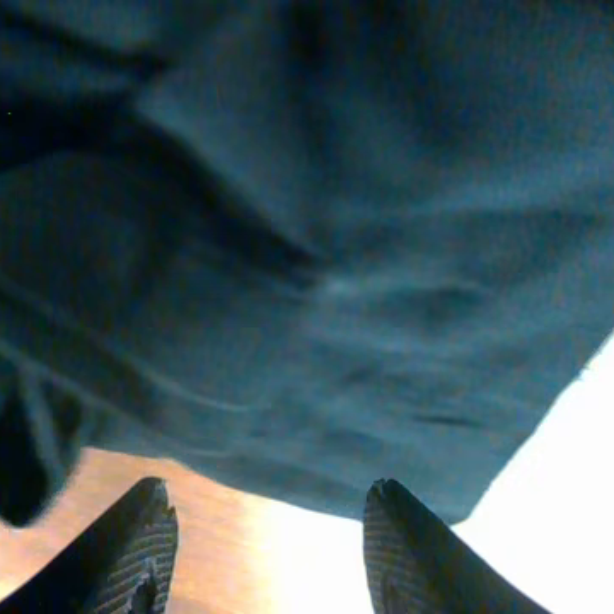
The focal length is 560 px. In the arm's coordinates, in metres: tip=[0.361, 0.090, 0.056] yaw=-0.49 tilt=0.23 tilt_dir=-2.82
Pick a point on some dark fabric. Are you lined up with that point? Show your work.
Dark fabric: pixel (261, 237)
Spot straight below the gripper: (292, 373)
Offset right in the image ≈ -0.007 m
Offset up in the image ≈ 0.032 m
Image right, in the arm's axes = (cos(yaw), sin(yaw)) = (cos(-0.49), sin(-0.49)) = (0.882, -0.471)
Image up, in the arm's axes = (-sin(yaw), cos(yaw)) = (0.471, 0.882)
Move = offset right * image right + offset up * image up = -0.007 * (0.882, -0.471) + 0.032 * (0.471, 0.882) = (0.009, 0.032) m
Goal = tip + move = (0.361, 0.090) + (0.009, 0.032) = (0.370, 0.122) m
Distance to move = sqrt(0.009^2 + 0.032^2) = 0.033 m
Lined up (within 0.02 m)? 0.033 >= 0.02, so no
